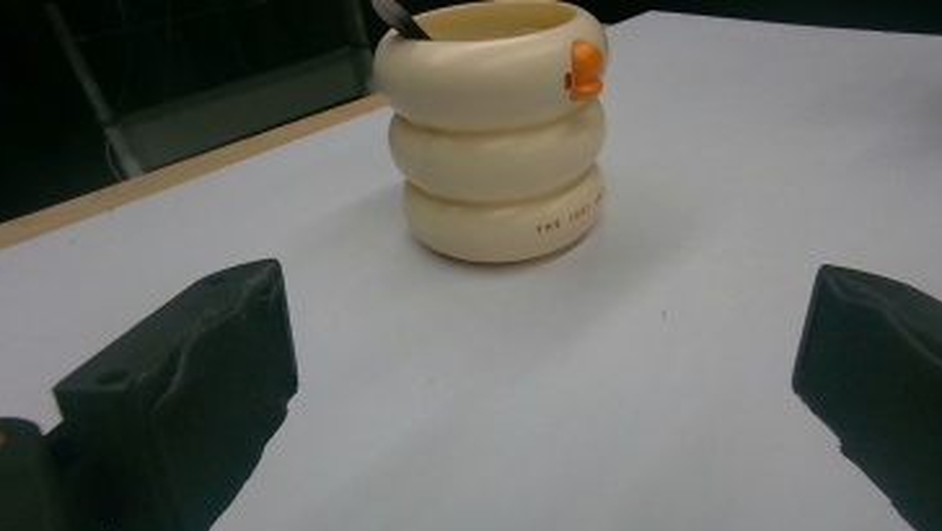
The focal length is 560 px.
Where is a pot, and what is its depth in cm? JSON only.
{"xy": [498, 125], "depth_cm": 22.5}
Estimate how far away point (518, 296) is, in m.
0.25
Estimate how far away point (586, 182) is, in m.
0.26
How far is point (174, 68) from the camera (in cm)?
148.1
